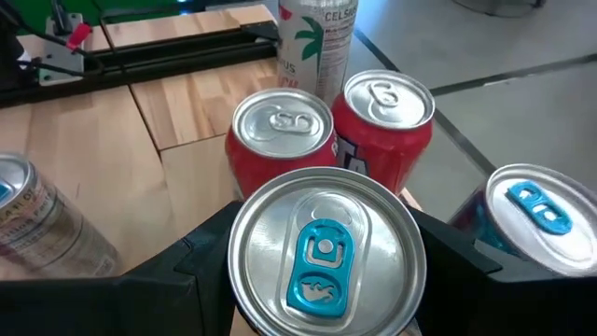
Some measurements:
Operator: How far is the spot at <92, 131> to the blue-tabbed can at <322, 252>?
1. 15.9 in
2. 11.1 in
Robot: 1. 15.9 in
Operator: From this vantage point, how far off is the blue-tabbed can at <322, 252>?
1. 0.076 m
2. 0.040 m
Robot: 1. 0.076 m
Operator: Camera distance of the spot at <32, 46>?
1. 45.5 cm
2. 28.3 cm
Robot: 1. 45.5 cm
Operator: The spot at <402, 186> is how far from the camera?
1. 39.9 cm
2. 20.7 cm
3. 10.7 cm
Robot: 2. 20.7 cm
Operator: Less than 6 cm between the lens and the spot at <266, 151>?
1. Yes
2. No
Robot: 2. No
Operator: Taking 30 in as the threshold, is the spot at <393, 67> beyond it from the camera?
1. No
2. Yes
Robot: 2. Yes
